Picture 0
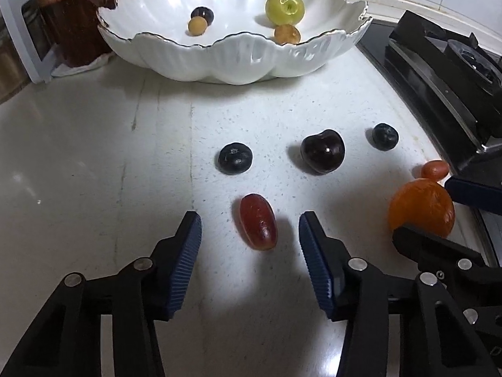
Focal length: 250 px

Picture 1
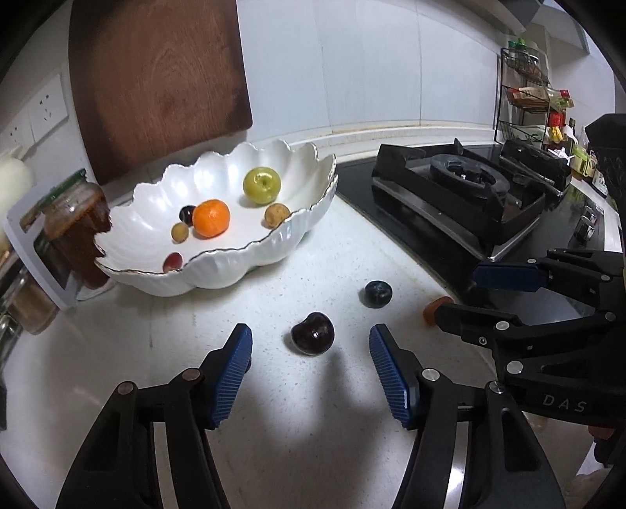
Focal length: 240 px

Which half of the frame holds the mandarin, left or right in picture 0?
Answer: right
